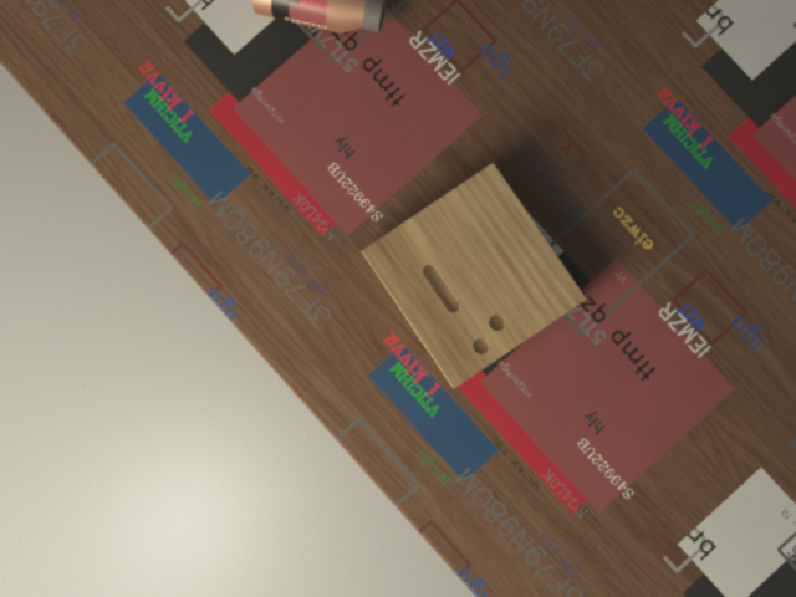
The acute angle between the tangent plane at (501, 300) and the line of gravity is 90 deg.
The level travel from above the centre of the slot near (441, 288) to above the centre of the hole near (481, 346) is 2 inches.
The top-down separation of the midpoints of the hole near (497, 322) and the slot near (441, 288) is 2 inches.
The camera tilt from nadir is 2 deg.
